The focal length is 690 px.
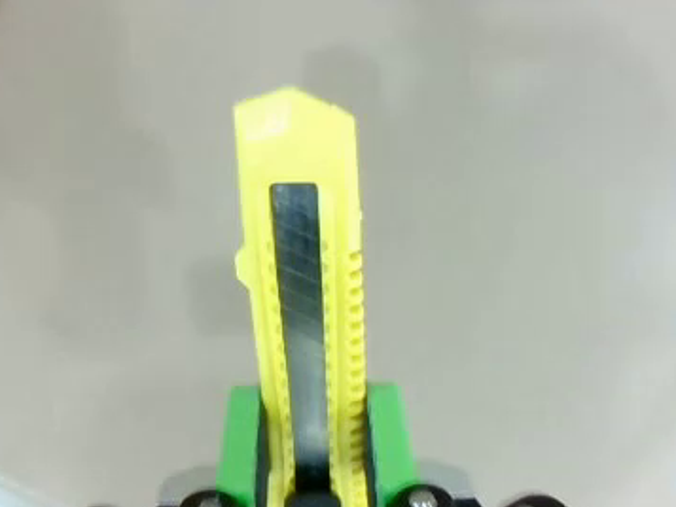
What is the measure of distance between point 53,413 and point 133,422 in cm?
3.2

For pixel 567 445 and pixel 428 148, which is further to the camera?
pixel 567 445

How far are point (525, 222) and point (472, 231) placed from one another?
1.8 cm

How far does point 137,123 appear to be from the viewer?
0.199 m

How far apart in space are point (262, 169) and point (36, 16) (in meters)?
0.112

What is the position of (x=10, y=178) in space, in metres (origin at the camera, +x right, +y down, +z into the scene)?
(-0.105, -0.024, 0.204)

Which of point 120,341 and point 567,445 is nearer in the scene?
point 120,341

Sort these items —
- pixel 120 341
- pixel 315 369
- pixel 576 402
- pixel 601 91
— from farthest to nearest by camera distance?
pixel 576 402 > pixel 120 341 > pixel 601 91 > pixel 315 369

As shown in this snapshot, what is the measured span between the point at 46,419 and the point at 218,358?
7.8 cm

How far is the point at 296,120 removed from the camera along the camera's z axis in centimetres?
11.6

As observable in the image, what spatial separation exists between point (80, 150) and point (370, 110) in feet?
0.295

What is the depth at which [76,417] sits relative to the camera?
0.249 metres

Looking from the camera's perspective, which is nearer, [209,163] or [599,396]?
[209,163]

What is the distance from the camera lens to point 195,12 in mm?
185

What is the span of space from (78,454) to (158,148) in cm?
13.6

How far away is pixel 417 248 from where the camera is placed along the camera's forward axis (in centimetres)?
22.4

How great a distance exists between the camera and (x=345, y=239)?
0.403 ft

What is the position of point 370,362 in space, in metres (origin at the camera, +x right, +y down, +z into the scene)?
(0.012, 0.039, 0.244)

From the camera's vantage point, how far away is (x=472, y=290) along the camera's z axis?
233 mm

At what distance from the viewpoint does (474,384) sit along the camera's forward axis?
251mm

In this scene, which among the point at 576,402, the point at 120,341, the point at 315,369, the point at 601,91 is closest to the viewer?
the point at 315,369

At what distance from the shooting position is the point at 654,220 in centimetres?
22.5

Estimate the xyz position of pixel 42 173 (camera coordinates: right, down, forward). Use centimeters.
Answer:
(-9.3, -2.5, 20.3)
